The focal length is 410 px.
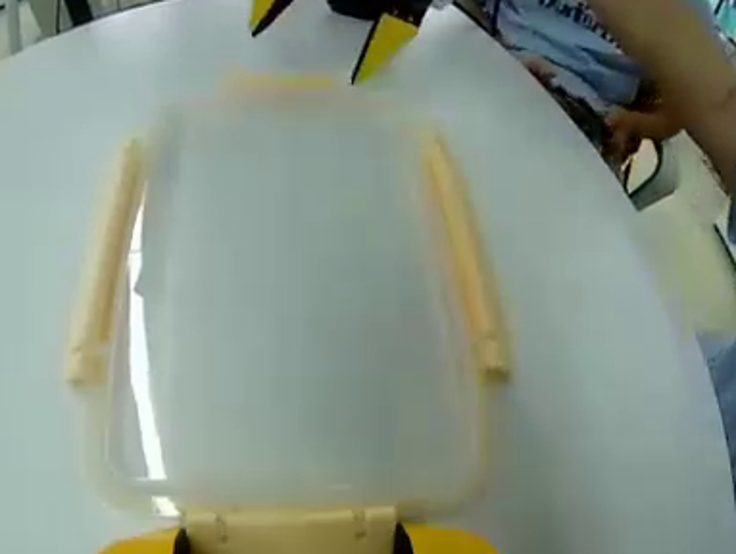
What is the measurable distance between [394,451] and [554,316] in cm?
9.2

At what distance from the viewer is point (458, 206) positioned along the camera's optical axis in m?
0.18

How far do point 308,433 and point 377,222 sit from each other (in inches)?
3.55

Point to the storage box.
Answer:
(294, 324)

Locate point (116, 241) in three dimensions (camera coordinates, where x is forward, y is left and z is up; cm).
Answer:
(14.8, 10.5, 1.9)

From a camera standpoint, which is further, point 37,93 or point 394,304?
point 37,93

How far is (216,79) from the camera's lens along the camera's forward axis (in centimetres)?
21.3

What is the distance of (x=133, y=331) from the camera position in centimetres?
13.0

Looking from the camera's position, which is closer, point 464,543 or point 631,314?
point 464,543

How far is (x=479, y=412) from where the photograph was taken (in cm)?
13.7

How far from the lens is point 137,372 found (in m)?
0.12

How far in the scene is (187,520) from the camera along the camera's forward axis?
85mm

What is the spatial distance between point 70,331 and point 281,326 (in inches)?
3.35

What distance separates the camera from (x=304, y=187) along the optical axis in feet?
0.57

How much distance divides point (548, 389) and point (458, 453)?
4.8cm

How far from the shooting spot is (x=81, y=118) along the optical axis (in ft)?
0.62

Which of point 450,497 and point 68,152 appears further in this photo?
point 68,152

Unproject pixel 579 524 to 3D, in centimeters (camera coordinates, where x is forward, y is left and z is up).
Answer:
(12.2, -8.9, -8.9)
